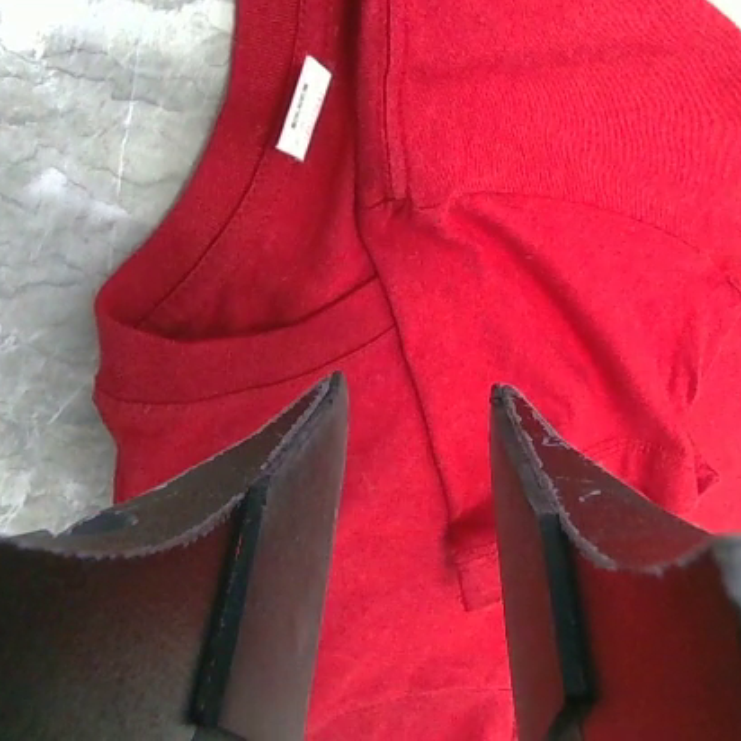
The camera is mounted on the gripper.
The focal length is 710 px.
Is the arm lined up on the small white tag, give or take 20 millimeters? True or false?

False.

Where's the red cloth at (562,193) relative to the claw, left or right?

right

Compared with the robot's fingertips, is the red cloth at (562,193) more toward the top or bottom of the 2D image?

Top.

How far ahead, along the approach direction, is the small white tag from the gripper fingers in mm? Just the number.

93

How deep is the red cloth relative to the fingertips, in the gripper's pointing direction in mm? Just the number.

120

